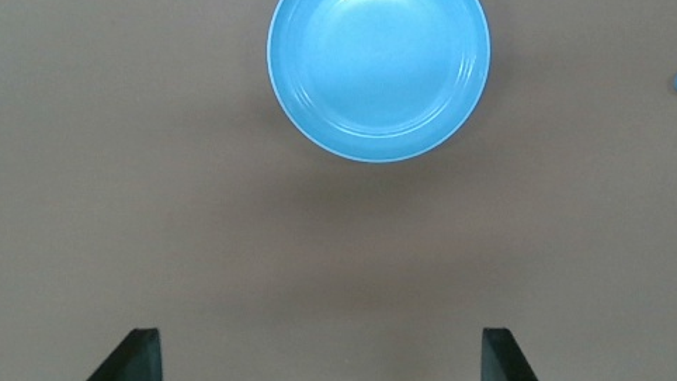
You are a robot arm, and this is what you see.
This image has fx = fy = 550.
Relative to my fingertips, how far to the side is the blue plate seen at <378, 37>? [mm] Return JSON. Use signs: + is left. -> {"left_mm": -29}
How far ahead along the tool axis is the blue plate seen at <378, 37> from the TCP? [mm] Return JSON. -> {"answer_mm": 345}
